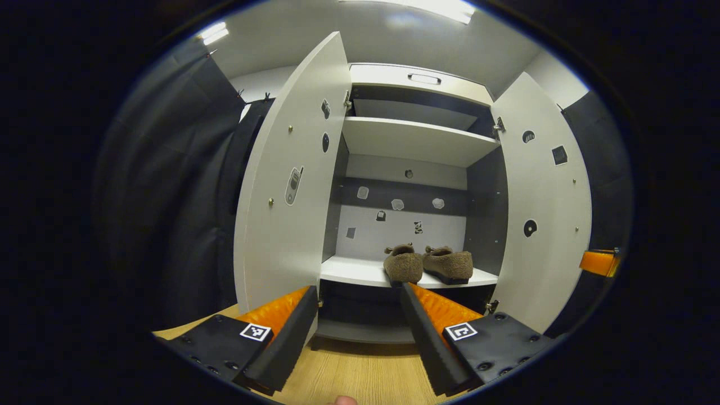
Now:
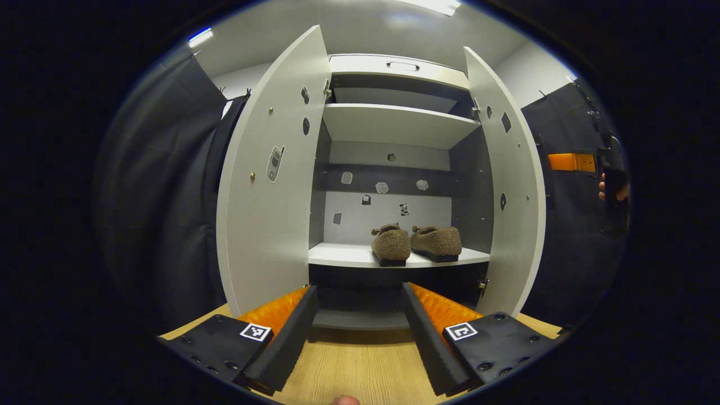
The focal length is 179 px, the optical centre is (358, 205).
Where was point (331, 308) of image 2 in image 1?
[337, 321]
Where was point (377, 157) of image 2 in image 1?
[394, 173]
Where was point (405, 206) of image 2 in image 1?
[419, 224]
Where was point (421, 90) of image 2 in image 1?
[441, 105]
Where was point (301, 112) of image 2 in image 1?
[321, 127]
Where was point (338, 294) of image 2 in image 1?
[346, 307]
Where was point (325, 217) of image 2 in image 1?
[339, 231]
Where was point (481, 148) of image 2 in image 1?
[499, 169]
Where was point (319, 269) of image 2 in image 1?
[330, 284]
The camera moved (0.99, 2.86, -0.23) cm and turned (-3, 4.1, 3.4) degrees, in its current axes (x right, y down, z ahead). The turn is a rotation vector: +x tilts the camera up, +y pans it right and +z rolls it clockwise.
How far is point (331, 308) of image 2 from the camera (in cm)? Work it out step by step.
In image 1: (337, 321)
Lens distortion: too large to triangulate
Estimated depth ≈ 48.6 cm
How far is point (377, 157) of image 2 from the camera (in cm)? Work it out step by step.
In image 1: (394, 173)
Lens distortion: too large to triangulate
Estimated depth ≈ 68.7 cm
